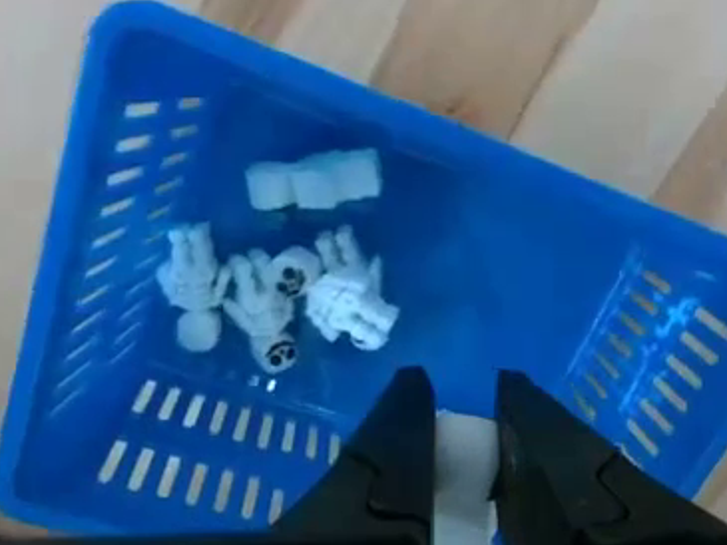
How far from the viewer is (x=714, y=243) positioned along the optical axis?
123mm

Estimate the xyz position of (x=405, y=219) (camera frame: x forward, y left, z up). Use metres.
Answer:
(0.177, -0.012, 0.014)

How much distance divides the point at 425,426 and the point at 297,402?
0.120 metres

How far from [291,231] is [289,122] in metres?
0.029

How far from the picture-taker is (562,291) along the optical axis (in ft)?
0.610

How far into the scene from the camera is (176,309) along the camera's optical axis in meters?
0.182

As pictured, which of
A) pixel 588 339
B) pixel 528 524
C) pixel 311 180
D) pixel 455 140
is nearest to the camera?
pixel 528 524

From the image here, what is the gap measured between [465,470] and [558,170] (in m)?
0.058

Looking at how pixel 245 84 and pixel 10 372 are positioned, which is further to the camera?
pixel 10 372

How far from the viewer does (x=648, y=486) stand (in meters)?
0.066

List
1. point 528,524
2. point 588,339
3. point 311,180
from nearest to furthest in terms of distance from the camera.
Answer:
point 528,524 → point 311,180 → point 588,339

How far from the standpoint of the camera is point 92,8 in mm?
160

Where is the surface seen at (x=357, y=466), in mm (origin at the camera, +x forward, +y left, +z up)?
(72, 1, -22)

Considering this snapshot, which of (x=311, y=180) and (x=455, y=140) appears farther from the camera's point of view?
(x=311, y=180)

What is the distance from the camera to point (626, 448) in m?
0.166

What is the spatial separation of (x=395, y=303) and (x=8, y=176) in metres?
0.108

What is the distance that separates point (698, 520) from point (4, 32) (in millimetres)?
176

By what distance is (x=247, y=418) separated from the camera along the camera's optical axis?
189 millimetres

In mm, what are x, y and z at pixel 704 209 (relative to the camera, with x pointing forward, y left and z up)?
(182, -100, 18)

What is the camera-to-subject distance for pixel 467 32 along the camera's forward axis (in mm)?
164

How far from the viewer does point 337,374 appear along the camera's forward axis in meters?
0.195

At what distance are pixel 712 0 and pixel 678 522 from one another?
15.2cm

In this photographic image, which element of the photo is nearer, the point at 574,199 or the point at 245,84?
the point at 574,199
